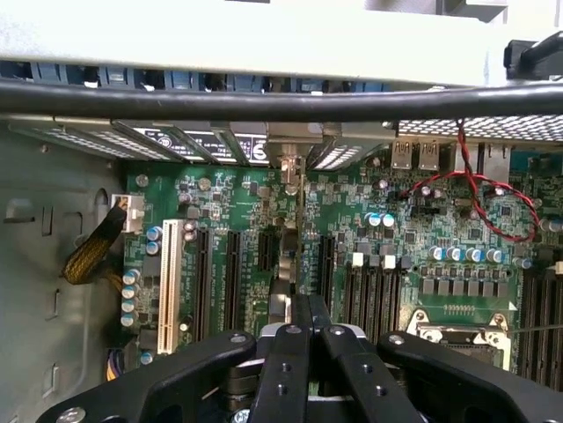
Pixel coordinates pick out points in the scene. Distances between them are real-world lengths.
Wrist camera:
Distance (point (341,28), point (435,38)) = 0.9 inches.
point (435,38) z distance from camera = 3.2 inches.
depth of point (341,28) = 3.2 inches.
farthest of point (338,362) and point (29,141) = Point (29,141).
